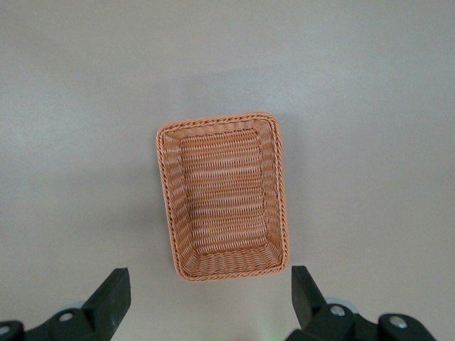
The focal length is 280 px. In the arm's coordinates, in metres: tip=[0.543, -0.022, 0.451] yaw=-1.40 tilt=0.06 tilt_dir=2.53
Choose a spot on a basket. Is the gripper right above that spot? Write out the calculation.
Basket: pixel (222, 163)
Going straight down, the gripper lands at: (230, 167)
Offset right in the image ≈ -0.018 m
Offset up in the image ≈ 0.010 m
Image right, in the arm's axes = (cos(yaw), sin(yaw)) = (cos(-1.40), sin(-1.40)) = (0.170, -0.985)
Image up, in the arm's axes = (-sin(yaw), cos(yaw)) = (0.985, 0.170)
Move = offset right × image right + offset up × image up = -0.018 × (0.170, -0.985) + 0.010 × (0.985, 0.170) = (0.007, 0.019) m
New position = tip + move = (0.543, -0.022) + (0.007, 0.019) = (0.550, -0.003) m
Length of the move = √(0.007² + 0.019²) = 0.02025 m
Lined up (within 0.02 m)? 0.02025 ≥ 0.02, so no
